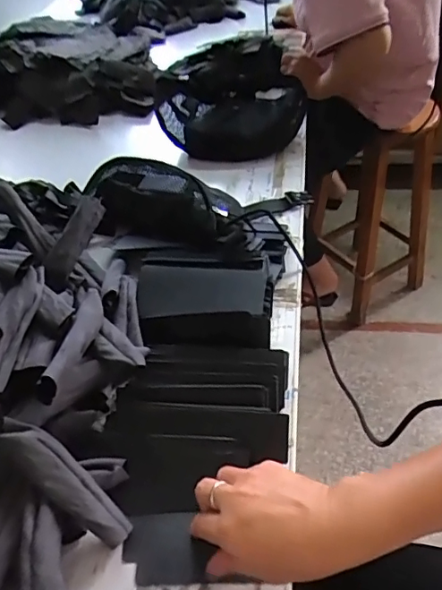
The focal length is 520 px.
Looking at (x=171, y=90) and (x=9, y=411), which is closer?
(x=9, y=411)

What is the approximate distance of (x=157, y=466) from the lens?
1.625 ft

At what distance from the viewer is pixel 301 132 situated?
3.160ft

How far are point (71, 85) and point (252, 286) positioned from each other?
697mm

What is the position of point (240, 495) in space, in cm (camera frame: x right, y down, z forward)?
(1.5, 15.1, 39.5)

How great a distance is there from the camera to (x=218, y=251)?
0.648 m

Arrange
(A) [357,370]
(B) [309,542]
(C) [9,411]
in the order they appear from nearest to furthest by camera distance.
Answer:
(B) [309,542]
(C) [9,411]
(A) [357,370]

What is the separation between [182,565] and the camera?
17.63 inches

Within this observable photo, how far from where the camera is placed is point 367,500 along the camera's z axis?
0.378 m

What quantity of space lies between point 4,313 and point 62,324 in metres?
0.055

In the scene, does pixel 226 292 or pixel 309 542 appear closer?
pixel 309 542

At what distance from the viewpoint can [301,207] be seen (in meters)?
0.802

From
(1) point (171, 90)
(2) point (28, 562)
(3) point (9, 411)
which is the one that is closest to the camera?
(2) point (28, 562)

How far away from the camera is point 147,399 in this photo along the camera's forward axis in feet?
1.720

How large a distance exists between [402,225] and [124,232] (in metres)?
1.359

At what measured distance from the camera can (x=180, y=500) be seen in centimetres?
48.0

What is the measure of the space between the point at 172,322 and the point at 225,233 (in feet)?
0.471

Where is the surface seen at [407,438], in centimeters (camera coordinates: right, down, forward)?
(48.5, 37.2, 135.5)

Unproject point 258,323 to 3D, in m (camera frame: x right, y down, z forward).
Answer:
(0.042, 0.032, 0.582)

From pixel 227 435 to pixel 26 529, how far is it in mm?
188

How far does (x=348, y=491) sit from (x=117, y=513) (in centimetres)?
20.5

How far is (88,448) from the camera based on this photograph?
50.0 centimetres

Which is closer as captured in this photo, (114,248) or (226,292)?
(226,292)
